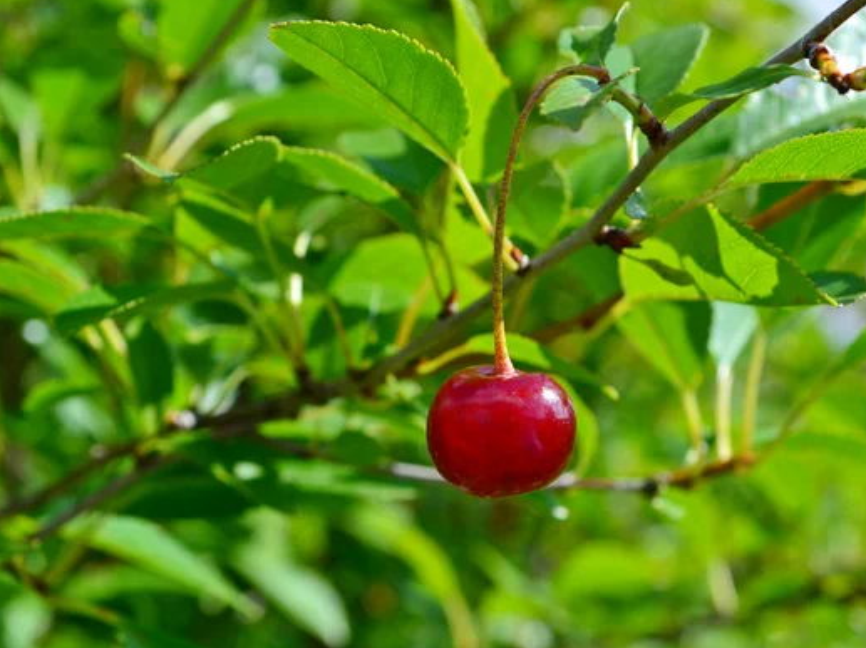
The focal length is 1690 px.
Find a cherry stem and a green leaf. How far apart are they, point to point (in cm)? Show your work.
Cherry stem: at (503, 203), depth ≈ 21.6 cm
Green leaf: at (717, 267), depth ≈ 23.2 cm
Gap in the image plane ≈ 3.0 cm
Depth gap = 23.2 − 21.6 = 1.6 cm
Straight-line distance = √(gap in the image plane² + depth gap²) = √(3.0² + 1.6²) = 3.4 cm
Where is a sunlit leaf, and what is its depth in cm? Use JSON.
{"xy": [384, 77], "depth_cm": 22.8}
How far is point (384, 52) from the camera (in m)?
0.23
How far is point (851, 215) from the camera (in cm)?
28.4
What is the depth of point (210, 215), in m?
0.27
